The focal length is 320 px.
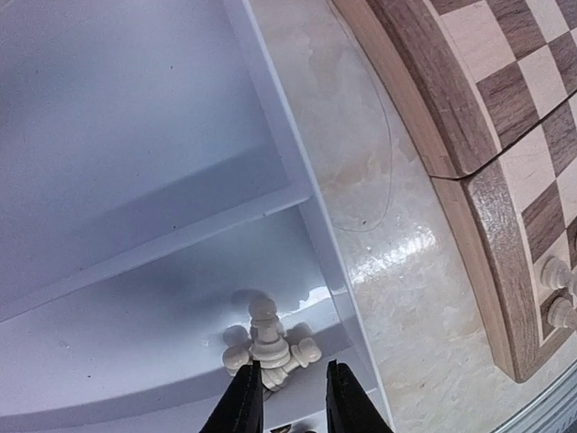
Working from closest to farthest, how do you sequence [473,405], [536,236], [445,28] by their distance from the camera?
[445,28] → [536,236] → [473,405]

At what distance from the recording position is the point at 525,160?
0.112m

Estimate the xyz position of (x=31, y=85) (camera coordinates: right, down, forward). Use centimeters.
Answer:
(-11.0, -5.6, 10.0)

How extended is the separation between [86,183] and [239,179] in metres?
0.063

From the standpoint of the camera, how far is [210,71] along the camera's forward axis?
0.112 meters

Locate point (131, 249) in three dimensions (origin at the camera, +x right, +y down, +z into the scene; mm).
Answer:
(-63, 13, 119)

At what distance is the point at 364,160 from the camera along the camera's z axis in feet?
0.422

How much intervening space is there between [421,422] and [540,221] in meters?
0.139

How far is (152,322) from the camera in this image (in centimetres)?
12.6

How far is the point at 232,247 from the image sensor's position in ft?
0.411

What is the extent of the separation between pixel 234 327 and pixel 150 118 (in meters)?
0.091

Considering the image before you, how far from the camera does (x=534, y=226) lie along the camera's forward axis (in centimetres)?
11.9

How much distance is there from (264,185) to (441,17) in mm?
96

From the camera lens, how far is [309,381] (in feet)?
0.415

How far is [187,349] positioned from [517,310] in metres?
0.158

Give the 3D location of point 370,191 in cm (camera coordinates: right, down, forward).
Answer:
(3.4, -1.0, 13.1)

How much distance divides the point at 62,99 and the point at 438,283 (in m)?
0.188

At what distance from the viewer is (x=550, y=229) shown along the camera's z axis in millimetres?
122

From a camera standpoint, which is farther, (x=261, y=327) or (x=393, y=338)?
(x=393, y=338)

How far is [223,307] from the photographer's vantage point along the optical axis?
0.423 feet

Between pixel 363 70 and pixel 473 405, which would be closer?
pixel 363 70

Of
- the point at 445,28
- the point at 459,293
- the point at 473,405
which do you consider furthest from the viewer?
the point at 473,405

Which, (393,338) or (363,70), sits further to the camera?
(393,338)
